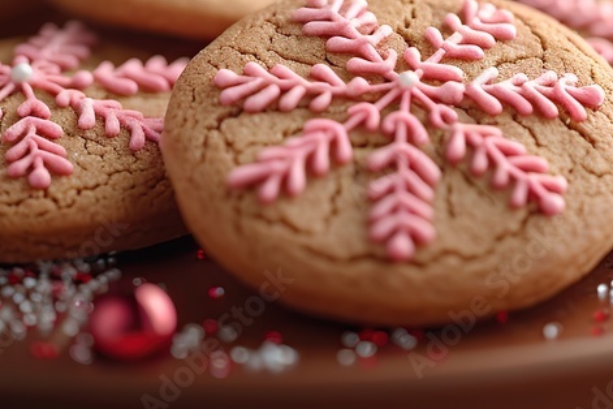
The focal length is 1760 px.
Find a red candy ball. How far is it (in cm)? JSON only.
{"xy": [133, 323], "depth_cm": 24.3}
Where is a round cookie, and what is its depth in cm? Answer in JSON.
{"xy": [402, 151], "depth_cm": 25.5}
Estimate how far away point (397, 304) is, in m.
0.246
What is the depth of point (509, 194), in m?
0.255
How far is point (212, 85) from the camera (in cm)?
26.4
